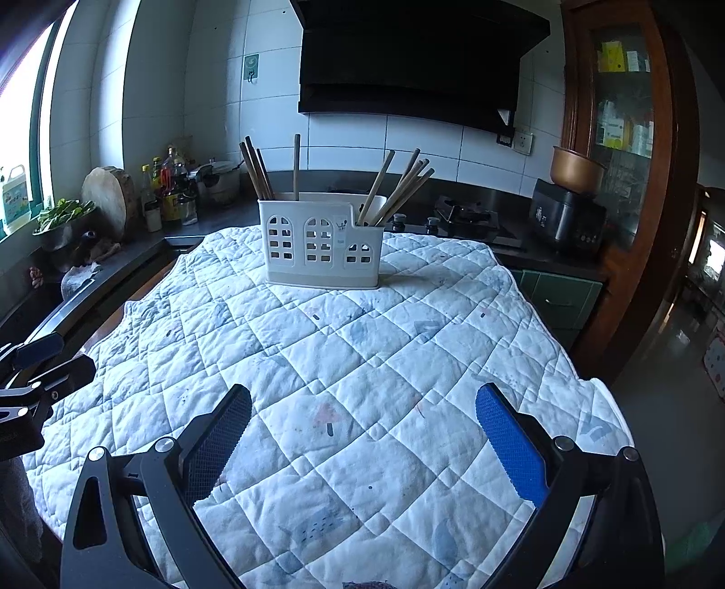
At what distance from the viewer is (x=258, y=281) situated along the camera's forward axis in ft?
1.501

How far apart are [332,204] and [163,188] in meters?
0.839

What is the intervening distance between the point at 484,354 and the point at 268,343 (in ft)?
0.907

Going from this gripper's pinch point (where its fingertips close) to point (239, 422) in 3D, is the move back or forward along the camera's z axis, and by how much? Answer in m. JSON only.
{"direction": "back", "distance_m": 0.034}

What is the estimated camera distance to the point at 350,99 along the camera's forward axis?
87.1 cm

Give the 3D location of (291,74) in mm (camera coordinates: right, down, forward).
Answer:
(-297, -994, 843)

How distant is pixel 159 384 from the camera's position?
25.5 centimetres

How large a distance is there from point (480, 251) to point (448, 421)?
1.654 ft

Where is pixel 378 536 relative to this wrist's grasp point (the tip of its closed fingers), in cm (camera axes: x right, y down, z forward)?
(1.1, 13.4, 2.7)

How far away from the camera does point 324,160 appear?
3.530 feet

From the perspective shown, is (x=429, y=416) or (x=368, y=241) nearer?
(x=429, y=416)

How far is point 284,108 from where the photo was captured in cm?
94.0

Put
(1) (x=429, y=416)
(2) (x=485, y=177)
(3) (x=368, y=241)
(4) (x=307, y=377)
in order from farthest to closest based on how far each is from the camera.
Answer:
(2) (x=485, y=177)
(3) (x=368, y=241)
(4) (x=307, y=377)
(1) (x=429, y=416)

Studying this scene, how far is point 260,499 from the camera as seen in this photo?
0.174 metres

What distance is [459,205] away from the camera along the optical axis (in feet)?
3.198

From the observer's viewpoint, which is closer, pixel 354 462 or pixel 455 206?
pixel 354 462

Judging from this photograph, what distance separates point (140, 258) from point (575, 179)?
141.7 cm

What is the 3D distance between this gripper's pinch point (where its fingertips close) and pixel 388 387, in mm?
167

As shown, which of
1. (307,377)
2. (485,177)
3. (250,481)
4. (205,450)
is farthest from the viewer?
(485,177)

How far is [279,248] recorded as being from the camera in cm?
42.0

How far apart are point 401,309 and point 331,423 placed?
21.7cm

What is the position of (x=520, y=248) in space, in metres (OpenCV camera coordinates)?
(0.512, -0.193, 0.781)

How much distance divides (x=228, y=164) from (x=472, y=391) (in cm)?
116.6

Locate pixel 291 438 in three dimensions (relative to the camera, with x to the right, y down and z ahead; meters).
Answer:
(-0.063, 0.117, 0.226)

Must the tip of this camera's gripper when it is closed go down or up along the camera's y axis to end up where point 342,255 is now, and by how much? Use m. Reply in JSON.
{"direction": "up", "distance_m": 0.118}

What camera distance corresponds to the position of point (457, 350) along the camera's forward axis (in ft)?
1.124

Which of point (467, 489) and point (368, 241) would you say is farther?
point (368, 241)
